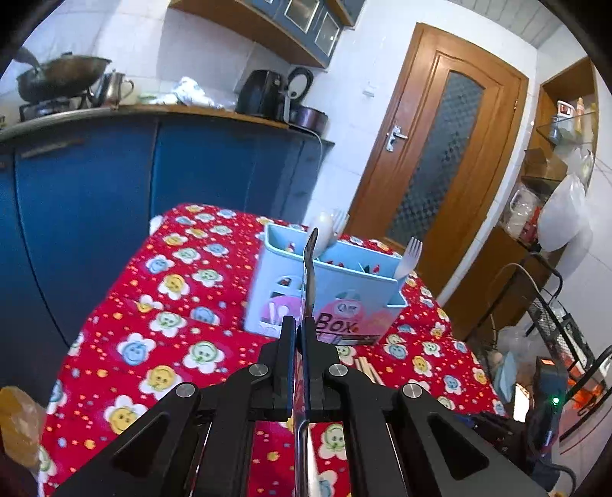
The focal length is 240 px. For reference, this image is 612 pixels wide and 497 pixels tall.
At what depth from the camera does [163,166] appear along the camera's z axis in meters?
0.524

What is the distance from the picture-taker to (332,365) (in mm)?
75

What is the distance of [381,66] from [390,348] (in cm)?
166.9

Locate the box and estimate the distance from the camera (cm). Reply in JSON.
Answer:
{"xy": [344, 298], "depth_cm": 24.2}

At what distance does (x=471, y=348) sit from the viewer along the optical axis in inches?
20.91

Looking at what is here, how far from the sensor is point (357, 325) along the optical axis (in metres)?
0.270

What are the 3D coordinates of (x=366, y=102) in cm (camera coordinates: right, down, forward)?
(43.1, -104.4, 125.0)

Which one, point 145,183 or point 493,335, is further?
point 493,335

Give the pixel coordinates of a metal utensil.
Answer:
(309, 275)

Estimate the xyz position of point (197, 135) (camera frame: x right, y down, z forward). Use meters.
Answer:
(-0.299, -0.368, 0.568)

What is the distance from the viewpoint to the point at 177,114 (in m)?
0.462

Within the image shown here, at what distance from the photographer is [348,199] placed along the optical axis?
1564mm

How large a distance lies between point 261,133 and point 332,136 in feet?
2.631

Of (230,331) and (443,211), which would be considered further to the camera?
(443,211)

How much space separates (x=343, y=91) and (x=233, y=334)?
1644mm

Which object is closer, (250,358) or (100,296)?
(250,358)

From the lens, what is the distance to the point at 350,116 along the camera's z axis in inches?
52.55

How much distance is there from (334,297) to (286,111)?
1121mm

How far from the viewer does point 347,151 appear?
1441 mm
